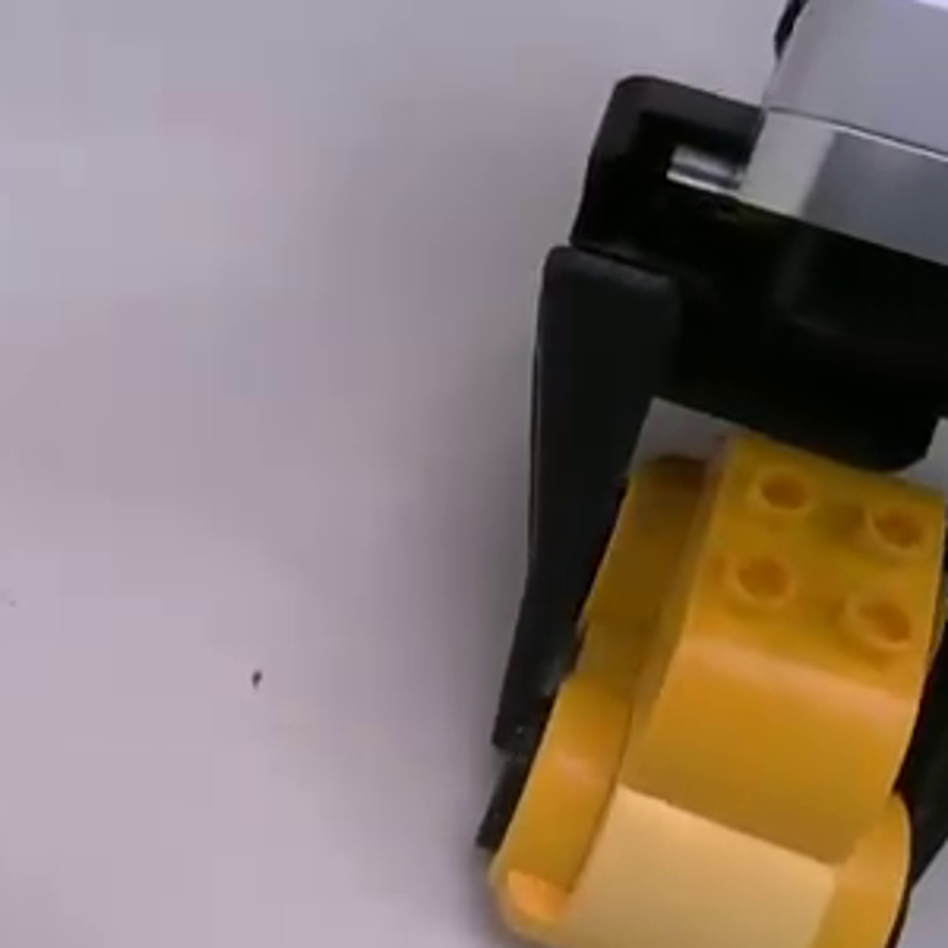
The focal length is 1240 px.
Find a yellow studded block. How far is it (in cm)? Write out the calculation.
Location: (709, 832)
Opposite edges: (578, 665), (897, 779)
Span in the image = √((897 − 578)² + (779 − 665)²) = 339 px
Physical span ≈ 5.1 cm
Distance = focal length × physical span / span in the image = 1240 × 5.1 / 339 = 18.7 cm
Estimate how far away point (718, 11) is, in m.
0.341
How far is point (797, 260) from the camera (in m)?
0.174
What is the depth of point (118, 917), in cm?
19.6
